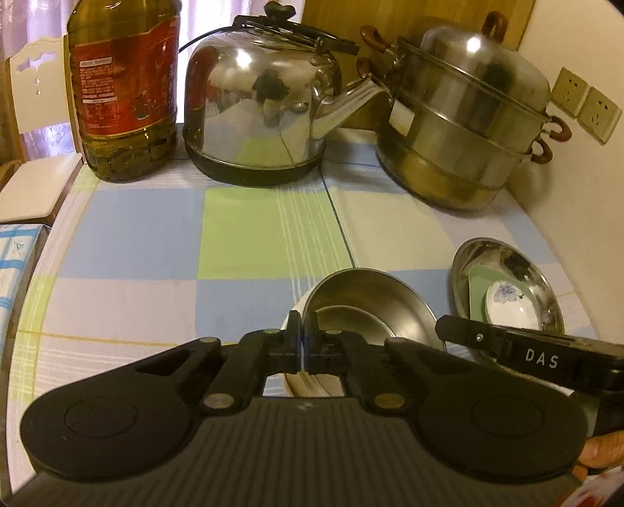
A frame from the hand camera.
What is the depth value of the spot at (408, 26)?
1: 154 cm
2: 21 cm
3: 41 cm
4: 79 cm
3

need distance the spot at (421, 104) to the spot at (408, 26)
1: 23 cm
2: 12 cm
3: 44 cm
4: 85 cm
1

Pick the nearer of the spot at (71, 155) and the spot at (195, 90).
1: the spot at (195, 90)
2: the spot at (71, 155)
1

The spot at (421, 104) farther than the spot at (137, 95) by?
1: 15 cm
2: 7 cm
2

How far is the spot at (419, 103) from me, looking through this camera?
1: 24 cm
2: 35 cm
2

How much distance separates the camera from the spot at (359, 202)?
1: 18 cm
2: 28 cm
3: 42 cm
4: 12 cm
3

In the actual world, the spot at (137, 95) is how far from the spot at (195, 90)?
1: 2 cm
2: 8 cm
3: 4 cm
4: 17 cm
2

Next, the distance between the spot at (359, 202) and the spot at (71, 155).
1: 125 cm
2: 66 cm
1

